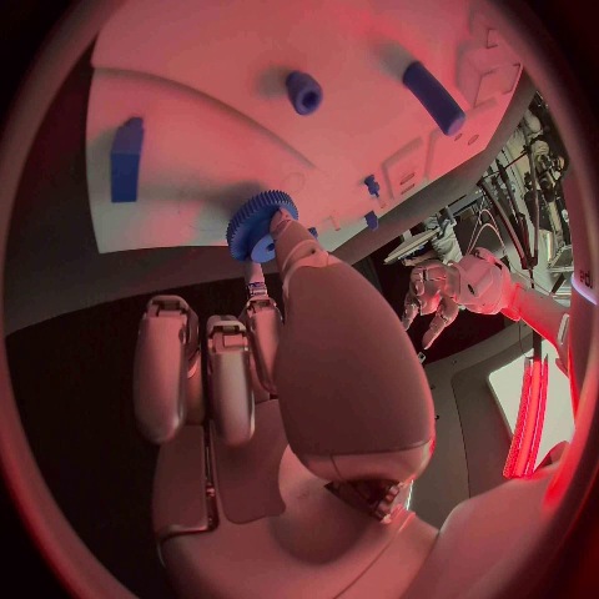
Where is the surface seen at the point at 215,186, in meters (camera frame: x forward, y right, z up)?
(0.099, -0.055, 0.063)

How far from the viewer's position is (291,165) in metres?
0.112

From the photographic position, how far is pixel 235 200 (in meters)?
0.121

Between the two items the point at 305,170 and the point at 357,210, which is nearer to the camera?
the point at 305,170

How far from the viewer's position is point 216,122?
0.062 meters

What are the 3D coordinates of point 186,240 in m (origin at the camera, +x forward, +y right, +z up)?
(0.135, -0.101, 0.044)

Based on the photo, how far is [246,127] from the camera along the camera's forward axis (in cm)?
7.2

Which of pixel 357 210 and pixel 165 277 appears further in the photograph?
pixel 357 210

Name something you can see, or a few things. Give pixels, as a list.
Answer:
- blue block (126, 159)
- gear (258, 224)
- cylinder (433, 99)

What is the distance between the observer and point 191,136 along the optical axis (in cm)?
6.1

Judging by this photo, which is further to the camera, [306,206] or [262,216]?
[306,206]

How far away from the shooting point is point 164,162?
6.4 centimetres

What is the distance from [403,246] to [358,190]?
1.558 metres

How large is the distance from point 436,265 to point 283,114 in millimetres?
344

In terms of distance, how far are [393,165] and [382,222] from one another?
0.225 metres

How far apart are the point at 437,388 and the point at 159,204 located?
285.1 cm

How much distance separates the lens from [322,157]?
107 mm

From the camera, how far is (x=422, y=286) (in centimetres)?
26.0
